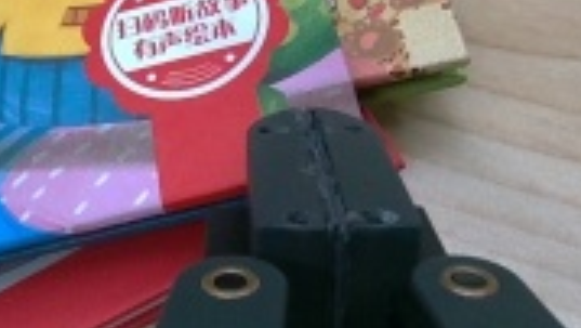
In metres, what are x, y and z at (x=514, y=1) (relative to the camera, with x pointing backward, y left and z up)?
(-0.153, -0.048, 0.035)

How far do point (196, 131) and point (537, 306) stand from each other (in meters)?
0.064

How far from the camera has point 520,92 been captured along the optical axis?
14.2 centimetres

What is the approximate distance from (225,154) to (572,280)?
0.065 m

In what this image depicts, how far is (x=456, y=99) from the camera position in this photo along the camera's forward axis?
0.471 feet

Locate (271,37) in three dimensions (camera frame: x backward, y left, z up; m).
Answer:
(-0.128, 0.004, 0.023)

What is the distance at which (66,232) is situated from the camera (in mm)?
117

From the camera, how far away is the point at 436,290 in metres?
0.072

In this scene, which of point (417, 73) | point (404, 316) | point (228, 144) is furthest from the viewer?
point (417, 73)

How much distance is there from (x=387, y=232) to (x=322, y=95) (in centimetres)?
4.5

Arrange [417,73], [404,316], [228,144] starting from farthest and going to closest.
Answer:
[417,73]
[228,144]
[404,316]

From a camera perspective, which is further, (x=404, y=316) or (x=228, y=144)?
(x=228, y=144)

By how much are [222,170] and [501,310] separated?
0.045m

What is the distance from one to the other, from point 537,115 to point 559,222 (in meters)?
0.022

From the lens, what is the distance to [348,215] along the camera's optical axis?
0.077 meters

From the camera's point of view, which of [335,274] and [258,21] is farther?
[258,21]

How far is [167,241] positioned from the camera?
0.407ft

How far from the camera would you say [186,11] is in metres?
0.134

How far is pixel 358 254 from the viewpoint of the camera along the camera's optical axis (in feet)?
0.250

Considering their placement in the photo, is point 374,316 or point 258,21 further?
point 258,21

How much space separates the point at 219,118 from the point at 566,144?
6.7cm

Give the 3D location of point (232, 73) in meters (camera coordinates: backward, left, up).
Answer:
(-0.126, 0.011, 0.016)

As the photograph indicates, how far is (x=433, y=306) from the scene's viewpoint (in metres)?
0.069
